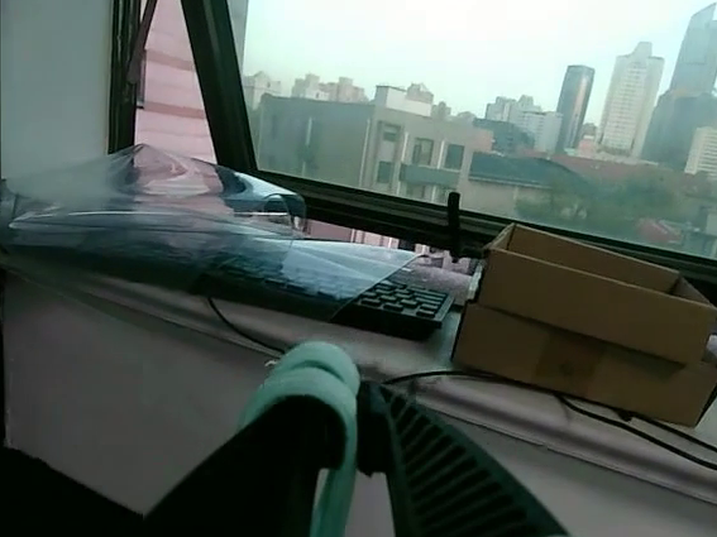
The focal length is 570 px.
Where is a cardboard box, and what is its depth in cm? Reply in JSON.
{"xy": [555, 281], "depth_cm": 35.9}
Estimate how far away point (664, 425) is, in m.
0.373
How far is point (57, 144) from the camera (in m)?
0.604
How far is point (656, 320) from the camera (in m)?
0.353
